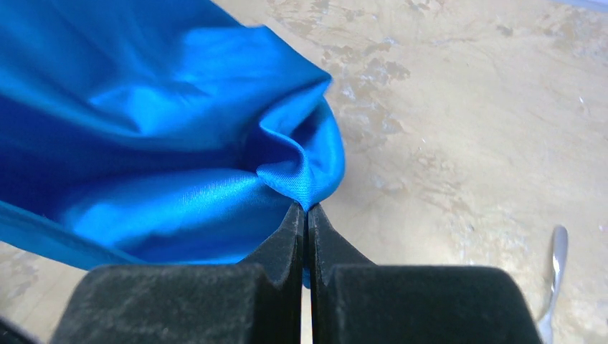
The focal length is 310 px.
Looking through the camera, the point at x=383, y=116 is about 418 mm away.
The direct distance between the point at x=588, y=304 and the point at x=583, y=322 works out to 20 mm.
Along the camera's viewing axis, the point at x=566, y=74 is 405 mm out.
